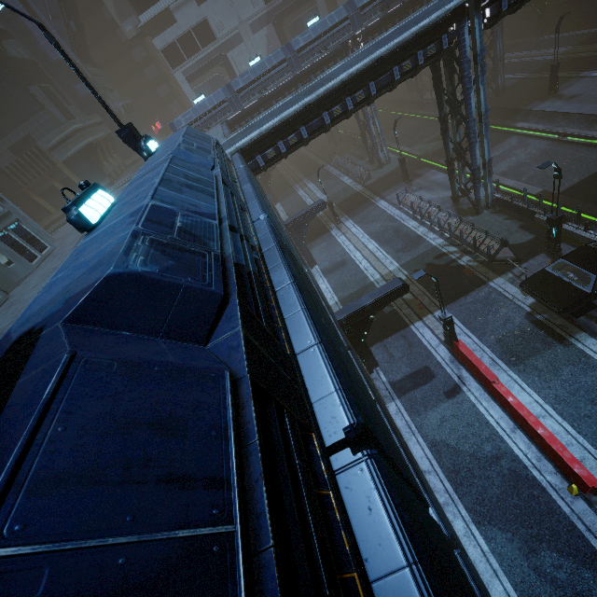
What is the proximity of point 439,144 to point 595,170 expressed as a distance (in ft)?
51.7

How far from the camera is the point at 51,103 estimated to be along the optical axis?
30.9 meters

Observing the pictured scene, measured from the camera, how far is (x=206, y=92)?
45.7 meters

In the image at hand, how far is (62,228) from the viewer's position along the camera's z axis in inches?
1079

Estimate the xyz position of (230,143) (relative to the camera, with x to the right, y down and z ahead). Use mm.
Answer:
(-3696, -8488, 16312)

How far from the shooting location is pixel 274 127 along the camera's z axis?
14.9 m

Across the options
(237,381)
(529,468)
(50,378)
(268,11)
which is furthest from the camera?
(268,11)

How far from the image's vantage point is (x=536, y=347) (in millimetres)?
13742

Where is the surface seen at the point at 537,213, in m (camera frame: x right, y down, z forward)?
(14.48, -5.16, 18.06)

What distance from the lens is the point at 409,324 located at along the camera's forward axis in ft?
58.4

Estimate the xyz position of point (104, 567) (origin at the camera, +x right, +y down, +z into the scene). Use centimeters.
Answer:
(-69, 95, 106)

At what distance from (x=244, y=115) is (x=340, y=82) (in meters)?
16.0

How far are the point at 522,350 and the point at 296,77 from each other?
2728 cm

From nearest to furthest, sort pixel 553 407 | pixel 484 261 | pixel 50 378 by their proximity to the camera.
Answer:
pixel 50 378
pixel 553 407
pixel 484 261

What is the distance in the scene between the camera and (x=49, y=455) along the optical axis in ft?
4.11

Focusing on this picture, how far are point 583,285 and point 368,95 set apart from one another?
1340 centimetres

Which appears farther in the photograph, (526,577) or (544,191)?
(544,191)

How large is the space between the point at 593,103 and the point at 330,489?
35869 mm

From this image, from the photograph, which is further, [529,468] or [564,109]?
[564,109]

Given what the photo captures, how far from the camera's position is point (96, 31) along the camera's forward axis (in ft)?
164

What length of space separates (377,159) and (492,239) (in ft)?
63.1

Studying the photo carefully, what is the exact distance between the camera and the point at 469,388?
13.9 meters
